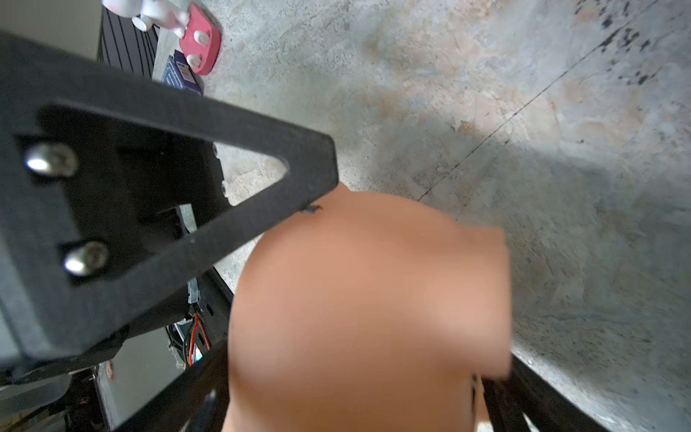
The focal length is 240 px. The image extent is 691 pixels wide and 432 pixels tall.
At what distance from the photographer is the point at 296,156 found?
0.072 metres

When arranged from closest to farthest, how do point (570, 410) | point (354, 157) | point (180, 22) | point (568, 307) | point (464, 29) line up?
point (570, 410) < point (568, 307) < point (464, 29) < point (354, 157) < point (180, 22)

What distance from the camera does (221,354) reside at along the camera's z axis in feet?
0.281

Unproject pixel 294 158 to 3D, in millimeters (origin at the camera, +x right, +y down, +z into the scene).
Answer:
(-17, -15, 71)

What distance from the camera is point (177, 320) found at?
0.270 m

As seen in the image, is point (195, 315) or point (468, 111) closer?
point (468, 111)

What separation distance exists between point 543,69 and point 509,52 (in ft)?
0.057

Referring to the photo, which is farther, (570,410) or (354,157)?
(354,157)

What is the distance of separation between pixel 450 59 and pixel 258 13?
0.650ft

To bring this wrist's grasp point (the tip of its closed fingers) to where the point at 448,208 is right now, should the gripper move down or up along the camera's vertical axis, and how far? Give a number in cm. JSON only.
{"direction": "up", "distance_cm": 5.3}

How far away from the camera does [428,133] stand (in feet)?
0.461

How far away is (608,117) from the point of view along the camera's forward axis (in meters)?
0.101

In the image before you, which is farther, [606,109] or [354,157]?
[354,157]

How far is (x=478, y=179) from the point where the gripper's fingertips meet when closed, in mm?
99

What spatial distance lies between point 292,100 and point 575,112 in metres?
0.181

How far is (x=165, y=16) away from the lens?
0.843ft

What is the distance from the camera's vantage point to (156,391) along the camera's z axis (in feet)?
1.180

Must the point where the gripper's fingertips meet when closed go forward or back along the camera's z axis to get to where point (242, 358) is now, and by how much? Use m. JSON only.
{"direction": "back", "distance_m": 0.022}

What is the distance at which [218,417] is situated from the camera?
8.6 centimetres

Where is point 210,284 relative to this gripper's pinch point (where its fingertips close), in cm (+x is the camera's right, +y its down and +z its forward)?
(-15.5, 2.2, 16.9)

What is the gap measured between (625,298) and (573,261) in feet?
0.067

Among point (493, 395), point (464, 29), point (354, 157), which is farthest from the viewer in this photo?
point (354, 157)

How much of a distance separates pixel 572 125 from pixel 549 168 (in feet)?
0.061

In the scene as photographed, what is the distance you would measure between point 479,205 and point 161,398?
0.143 metres

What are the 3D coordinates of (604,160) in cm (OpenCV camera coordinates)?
(10.6, -2.1, 10.2)

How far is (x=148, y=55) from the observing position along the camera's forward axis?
0.406 m

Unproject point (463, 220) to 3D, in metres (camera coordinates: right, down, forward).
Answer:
(0.061, 0.004, 0.131)
